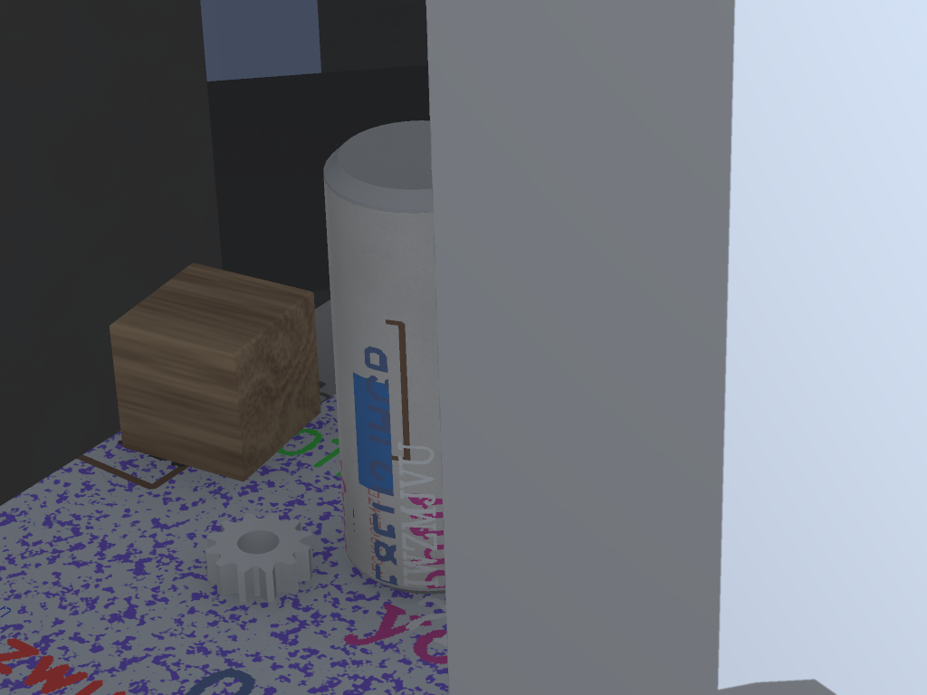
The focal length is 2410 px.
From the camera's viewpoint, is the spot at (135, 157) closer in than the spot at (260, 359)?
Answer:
No.
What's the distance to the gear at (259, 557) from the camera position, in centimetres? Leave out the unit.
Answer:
71.8
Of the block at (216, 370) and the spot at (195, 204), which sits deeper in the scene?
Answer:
spot at (195, 204)
